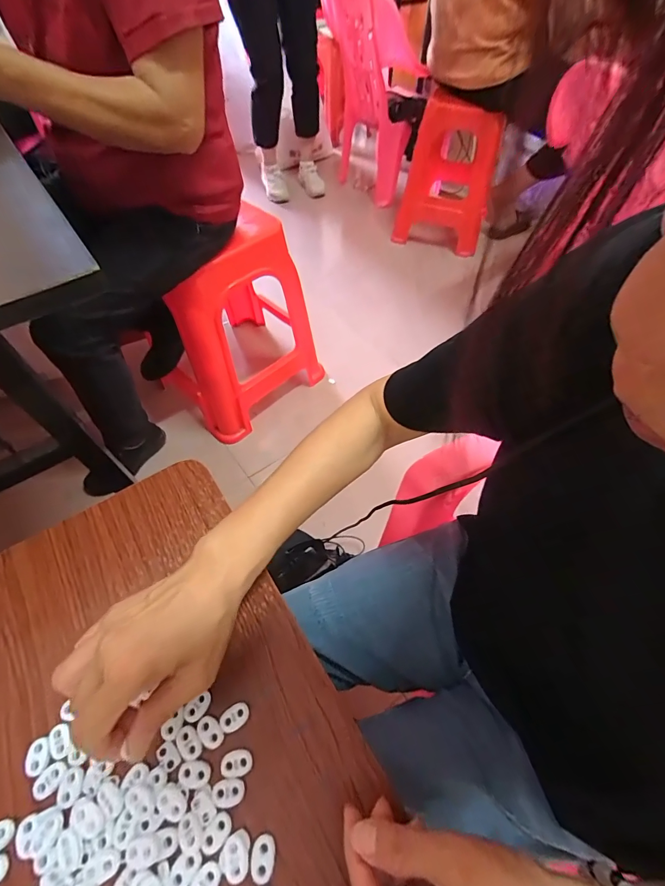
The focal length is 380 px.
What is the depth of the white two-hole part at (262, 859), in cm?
25.4
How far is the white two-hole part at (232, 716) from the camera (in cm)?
29.8
